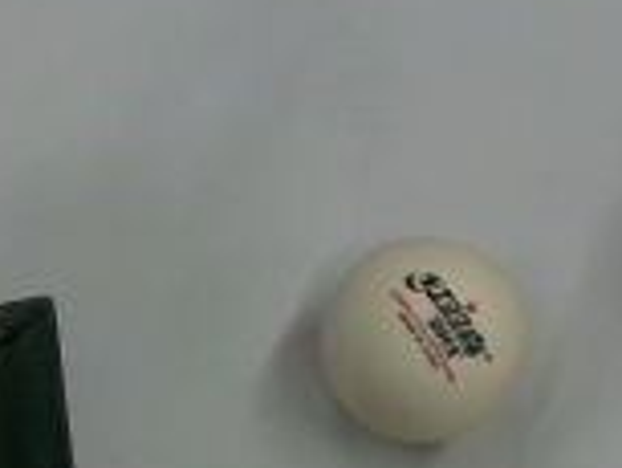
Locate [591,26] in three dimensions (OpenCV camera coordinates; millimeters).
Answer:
(78, -58, 242)

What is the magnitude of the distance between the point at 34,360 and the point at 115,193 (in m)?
0.129

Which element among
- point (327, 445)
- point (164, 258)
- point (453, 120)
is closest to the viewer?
point (327, 445)

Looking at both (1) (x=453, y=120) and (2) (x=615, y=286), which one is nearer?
(2) (x=615, y=286)

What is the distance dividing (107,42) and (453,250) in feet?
0.372

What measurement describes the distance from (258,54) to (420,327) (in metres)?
0.104

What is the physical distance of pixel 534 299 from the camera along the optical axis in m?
0.200

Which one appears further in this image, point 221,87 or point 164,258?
point 221,87

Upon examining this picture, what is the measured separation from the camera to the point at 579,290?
0.202 m

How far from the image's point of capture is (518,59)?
235 millimetres

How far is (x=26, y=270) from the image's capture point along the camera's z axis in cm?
19.9

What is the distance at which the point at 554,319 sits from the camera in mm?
198

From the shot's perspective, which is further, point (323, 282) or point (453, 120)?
point (453, 120)

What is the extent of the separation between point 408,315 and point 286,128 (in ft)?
0.265

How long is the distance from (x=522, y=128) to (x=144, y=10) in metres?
0.101

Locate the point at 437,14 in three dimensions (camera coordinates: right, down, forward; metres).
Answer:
(0.035, -0.059, 0.242)

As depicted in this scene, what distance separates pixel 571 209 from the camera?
0.213 m

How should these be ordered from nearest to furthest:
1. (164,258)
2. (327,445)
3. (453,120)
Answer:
(327,445)
(164,258)
(453,120)

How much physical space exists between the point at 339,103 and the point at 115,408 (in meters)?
0.093

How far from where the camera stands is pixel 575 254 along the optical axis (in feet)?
0.677

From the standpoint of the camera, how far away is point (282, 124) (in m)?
0.221

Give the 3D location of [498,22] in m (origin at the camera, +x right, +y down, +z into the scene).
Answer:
(0.051, -0.057, 0.241)

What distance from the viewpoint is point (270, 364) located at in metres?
0.190
